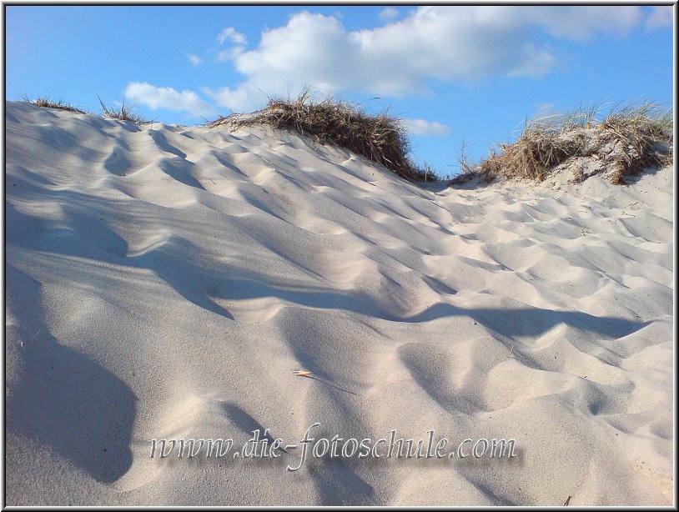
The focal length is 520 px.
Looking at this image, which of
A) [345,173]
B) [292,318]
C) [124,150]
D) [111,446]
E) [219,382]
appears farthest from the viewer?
[345,173]

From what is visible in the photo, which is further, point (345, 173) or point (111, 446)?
point (345, 173)

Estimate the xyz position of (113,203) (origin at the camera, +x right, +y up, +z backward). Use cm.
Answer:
(-116, 27, -266)

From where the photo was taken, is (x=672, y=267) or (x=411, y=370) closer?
(x=411, y=370)

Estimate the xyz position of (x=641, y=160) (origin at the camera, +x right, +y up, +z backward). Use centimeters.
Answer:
(341, 108, -587)

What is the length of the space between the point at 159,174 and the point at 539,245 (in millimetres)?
2701

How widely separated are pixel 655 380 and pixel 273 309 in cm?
153

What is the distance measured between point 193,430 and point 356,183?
151 inches

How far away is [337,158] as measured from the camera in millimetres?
6062

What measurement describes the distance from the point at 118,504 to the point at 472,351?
141 cm

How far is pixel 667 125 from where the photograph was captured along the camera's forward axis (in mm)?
6176

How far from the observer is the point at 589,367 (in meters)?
2.16

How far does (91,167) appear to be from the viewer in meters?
3.40

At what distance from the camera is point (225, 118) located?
21.2 ft

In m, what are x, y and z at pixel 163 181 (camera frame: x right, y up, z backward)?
(-1.10, 0.47, -3.24)

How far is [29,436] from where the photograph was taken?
54.4 inches

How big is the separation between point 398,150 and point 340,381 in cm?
513

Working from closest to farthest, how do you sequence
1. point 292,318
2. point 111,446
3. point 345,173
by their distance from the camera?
1. point 111,446
2. point 292,318
3. point 345,173

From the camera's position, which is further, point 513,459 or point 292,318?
point 292,318

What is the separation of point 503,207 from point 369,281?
299 cm

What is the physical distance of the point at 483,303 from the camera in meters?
2.56

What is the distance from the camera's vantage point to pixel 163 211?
271 cm

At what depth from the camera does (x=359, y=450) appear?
5.22 ft
